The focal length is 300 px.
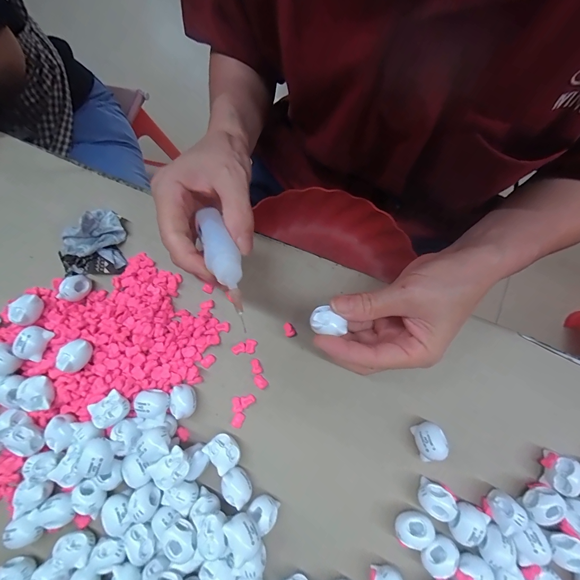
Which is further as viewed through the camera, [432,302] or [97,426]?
[97,426]

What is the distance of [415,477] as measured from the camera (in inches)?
9.13

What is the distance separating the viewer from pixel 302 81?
0.807 ft

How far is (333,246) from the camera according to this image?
0.406 meters

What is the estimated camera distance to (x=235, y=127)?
247mm

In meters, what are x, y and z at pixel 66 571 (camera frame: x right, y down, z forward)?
(-0.161, 0.202, 0.216)

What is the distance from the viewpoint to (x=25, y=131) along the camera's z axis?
18.95 inches

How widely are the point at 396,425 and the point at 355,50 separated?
274 millimetres

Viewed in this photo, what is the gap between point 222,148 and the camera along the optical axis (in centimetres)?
22.1

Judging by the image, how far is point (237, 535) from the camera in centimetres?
19.8

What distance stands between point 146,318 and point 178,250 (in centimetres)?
8.7

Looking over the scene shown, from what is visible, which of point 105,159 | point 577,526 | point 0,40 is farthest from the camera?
point 105,159

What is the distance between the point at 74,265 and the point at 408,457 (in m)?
0.334

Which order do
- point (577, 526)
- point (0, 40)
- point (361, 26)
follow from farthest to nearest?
point (0, 40) → point (577, 526) → point (361, 26)

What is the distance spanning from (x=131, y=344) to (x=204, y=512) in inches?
5.48

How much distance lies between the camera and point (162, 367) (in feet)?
0.825

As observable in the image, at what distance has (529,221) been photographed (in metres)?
0.238

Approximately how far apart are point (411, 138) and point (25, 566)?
1.401 ft

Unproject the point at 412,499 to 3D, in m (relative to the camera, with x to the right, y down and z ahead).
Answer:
(0.093, 0.159, 0.227)

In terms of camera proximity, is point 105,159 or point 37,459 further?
point 105,159

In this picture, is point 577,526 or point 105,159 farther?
point 105,159

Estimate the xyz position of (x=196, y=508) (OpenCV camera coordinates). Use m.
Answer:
(-0.068, 0.160, 0.220)

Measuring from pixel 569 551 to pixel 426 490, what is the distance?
0.305 ft
